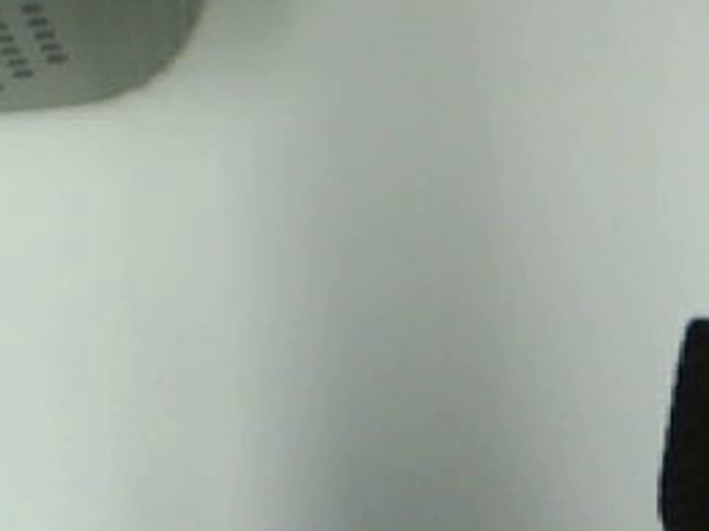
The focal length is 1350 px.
- How far does the camera sit from point (x=99, y=387)? Round it. Reply in plain English.
- The camera is 0.38 meters from point (x=99, y=387).
- how far away is point (x=384, y=392) from the camera in this shot
Round it. Reply in plain English.
- Maybe 0.39 meters.
- So is point (x=171, y=318) further from the camera than 0.54 meters, would you say?
- no
- I want to know how far point (x=9, y=86) is from the camera. Round it. Reply in plain English.
- Its depth is about 0.36 meters.
- does point (x=381, y=299) exceed 0.6 meters in distance from the camera
- no
- depth of point (x=510, y=239)
Round it. Reply in plain English.
- Its depth is about 0.40 meters.
- At what distance from the camera does point (x=384, y=346) appear? Round it. Reply in plain English.
- Looks like 0.39 meters.
- So how far is point (x=381, y=299) from point (x=9, y=86)? Round it. Reply in plain English.
- Straight line: 0.12 meters.
